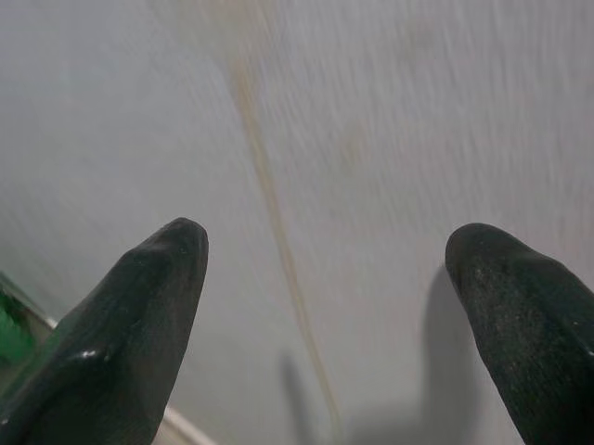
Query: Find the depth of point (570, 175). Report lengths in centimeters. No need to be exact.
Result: about 9 cm
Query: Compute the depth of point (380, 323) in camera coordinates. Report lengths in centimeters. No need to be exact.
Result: about 16 cm
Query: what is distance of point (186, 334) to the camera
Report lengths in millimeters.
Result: about 84 mm
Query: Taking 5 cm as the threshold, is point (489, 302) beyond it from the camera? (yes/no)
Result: yes
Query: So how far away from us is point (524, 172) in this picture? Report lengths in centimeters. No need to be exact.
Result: about 9 cm
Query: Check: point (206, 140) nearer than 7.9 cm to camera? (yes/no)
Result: no
